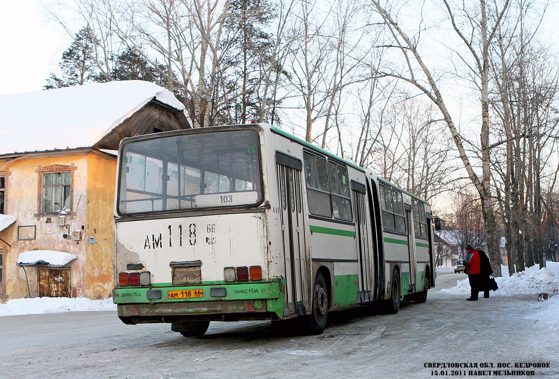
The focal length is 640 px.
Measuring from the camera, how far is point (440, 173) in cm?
2677

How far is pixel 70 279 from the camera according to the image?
2430cm

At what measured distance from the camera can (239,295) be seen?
339 inches

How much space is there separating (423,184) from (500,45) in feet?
68.3

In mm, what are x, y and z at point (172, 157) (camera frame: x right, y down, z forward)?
(-1568, -463, 9352)

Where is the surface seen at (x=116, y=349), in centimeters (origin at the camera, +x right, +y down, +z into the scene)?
(-235, 231, 922)

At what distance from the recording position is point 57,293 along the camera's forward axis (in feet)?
80.4

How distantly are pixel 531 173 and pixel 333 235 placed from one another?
3151 centimetres

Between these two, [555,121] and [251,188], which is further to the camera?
[555,121]

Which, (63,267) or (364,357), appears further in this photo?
(63,267)

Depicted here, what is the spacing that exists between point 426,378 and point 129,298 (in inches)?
177

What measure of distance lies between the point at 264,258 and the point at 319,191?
237 cm

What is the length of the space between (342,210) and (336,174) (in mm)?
675

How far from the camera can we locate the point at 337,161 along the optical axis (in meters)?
11.9

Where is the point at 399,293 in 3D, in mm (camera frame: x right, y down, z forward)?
(2977, 2591, 15891)

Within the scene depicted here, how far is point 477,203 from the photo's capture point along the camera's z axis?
43312mm

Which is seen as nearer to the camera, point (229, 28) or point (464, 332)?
point (464, 332)

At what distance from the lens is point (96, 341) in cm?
1055

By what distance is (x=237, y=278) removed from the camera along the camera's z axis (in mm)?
8672

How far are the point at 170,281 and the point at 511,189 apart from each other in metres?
28.3

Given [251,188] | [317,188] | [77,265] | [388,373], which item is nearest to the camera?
[388,373]

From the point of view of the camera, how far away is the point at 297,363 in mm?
7398

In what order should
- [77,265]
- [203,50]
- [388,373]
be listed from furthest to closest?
[203,50] → [77,265] → [388,373]
